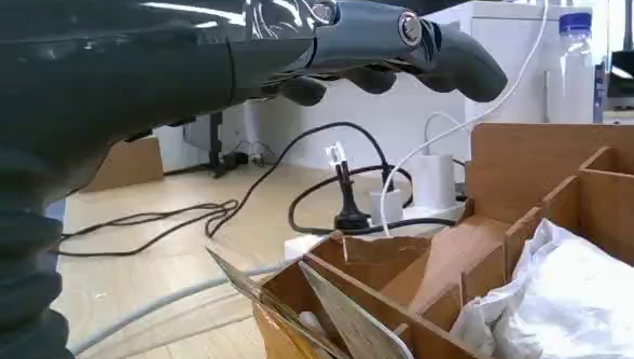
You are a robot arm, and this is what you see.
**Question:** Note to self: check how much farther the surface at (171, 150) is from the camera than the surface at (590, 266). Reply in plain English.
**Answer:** It's 51.4 inches deeper.

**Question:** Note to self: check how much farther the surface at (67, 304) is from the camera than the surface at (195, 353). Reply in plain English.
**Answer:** It's 5.5 inches deeper.

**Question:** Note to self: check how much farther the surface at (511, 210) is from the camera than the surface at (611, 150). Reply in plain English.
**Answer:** It's 2.2 inches deeper.

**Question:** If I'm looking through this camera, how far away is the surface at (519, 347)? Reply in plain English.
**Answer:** About 5.1 inches from the camera.

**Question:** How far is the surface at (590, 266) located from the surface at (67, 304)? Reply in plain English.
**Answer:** Straight line: 18.2 inches.

